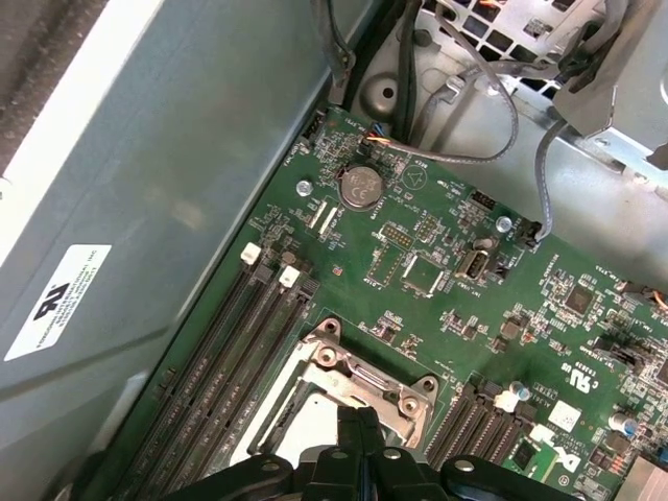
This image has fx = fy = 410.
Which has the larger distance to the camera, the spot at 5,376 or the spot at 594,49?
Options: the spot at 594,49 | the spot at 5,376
the spot at 594,49
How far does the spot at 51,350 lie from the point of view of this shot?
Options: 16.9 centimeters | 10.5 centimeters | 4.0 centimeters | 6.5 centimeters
10.5 centimeters
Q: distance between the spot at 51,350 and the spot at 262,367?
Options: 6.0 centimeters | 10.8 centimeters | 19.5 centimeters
10.8 centimeters
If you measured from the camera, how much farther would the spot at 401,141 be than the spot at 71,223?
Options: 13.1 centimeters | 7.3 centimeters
13.1 centimeters
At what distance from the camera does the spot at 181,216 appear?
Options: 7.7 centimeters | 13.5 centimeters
13.5 centimeters
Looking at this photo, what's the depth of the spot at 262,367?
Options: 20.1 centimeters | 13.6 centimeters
20.1 centimeters
